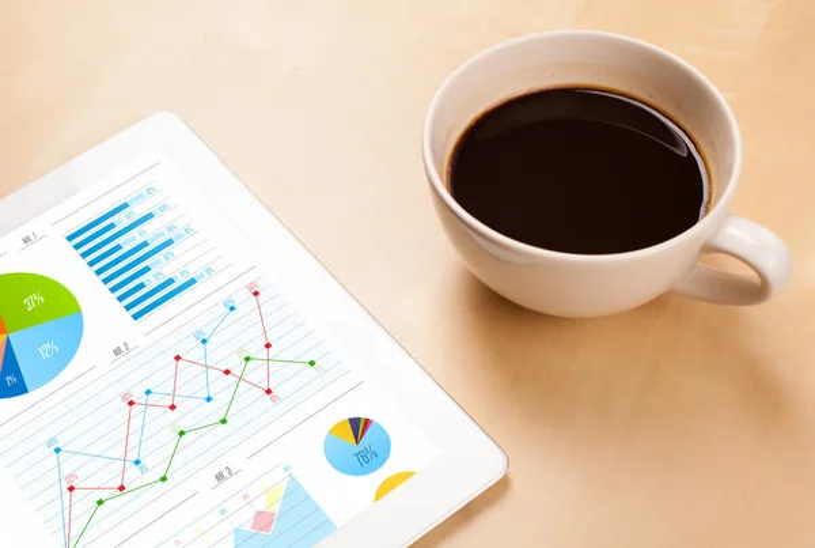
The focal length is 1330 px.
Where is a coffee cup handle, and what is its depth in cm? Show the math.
Pixel: (747, 253)
Endpoints: (679, 294), (785, 245)
Apparent size = sqrt((785 - 679)**2 + (294 - 245)**2) = 117 px
Real size ~ 3.8 cm
Depth = focal length * real size / apparent size = 1330 * 3.8 / 117 = 43.2 cm
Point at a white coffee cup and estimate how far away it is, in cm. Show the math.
Pixel: (607, 269)
Endpoints: (444, 82), (779, 291)
Apparent size = sqrt((779 - 444)**2 + (291 - 82)**2) = 395 px
Real size ~ 13.2 cm
Depth = focal length * real size / apparent size = 1330 * 13.2 / 395 = 44.4 cm
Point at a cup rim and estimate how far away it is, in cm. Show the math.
Pixel: (575, 256)
Endpoints: (423, 147), (740, 158)
Apparent size = sqrt((740 - 423)**2 + (158 - 147)**2) = 317 px
Real size ~ 10.1 cm
Depth = focal length * real size / apparent size = 1330 * 10.1 / 317 = 42.4 cm
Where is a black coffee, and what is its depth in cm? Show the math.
Pixel: (580, 173)
Endpoints: (453, 159), (708, 186)
Apparent size = sqrt((708 - 453)**2 + (186 - 159)**2) = 256 px
Real size ~ 9.0 cm
Depth = focal length * real size / apparent size = 1330 * 9.0 / 256 = 46.8 cm
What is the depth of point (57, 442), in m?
0.456
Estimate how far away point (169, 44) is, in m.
0.579
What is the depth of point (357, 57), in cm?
56.8
